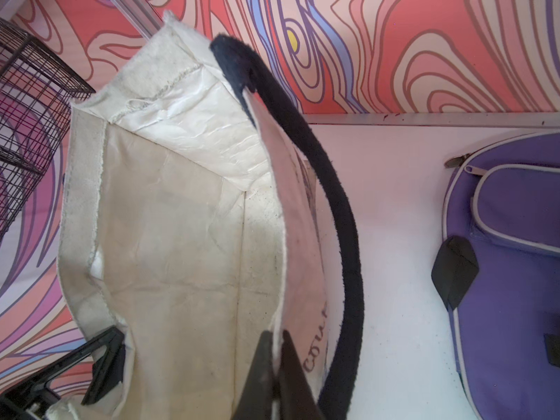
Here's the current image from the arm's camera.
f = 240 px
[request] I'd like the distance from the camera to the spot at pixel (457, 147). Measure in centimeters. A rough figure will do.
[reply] Depth: 32 centimetres.
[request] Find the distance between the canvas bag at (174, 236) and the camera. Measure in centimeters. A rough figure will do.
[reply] The camera is 27 centimetres from the canvas bag at (174, 236).
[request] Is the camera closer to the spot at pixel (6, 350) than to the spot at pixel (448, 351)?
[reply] no
